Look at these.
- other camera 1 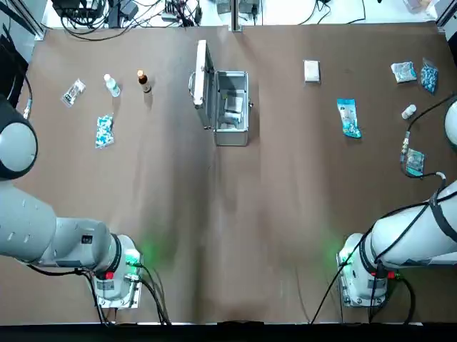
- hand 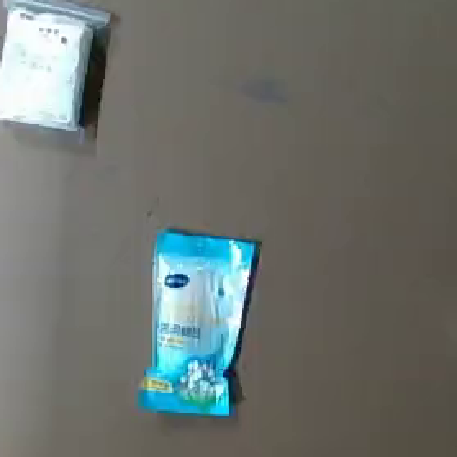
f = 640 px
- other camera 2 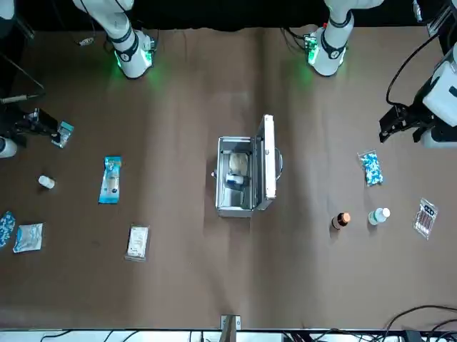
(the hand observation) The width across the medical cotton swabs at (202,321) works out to 8.8 centimetres.
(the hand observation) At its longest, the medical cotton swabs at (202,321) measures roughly 17.5 centimetres.
